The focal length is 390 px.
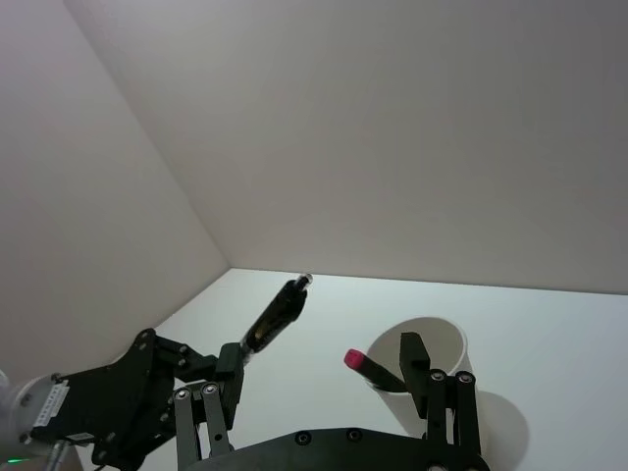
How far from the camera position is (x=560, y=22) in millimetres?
306

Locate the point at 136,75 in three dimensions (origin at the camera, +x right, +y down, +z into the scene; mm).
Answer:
(-360, -330, 786)

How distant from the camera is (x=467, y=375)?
0.148m

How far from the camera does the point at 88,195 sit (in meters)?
0.789

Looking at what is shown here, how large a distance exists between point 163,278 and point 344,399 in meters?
0.589

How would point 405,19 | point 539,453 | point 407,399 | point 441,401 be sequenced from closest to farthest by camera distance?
point 441,401 → point 407,399 → point 539,453 → point 405,19

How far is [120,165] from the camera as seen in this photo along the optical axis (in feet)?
2.718

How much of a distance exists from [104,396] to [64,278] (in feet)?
2.033

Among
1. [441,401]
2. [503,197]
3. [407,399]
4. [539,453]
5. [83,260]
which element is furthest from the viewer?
[83,260]

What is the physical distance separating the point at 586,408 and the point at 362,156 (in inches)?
14.31

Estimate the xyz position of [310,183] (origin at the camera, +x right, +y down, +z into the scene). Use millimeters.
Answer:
(-3, -86, 628)

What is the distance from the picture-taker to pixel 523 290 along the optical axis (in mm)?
465

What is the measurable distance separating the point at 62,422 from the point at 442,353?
0.958ft

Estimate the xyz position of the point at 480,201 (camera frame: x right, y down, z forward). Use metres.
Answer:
(0.194, -0.040, 0.446)

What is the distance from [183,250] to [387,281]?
52.5 centimetres

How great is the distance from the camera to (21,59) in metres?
0.710

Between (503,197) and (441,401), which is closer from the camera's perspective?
(441,401)

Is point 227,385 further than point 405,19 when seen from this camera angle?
No

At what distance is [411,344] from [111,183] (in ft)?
2.697

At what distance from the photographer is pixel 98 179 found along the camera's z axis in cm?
80.1

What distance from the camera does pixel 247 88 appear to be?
59.3 cm

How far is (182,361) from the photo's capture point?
27.1 cm

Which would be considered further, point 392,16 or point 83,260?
point 83,260
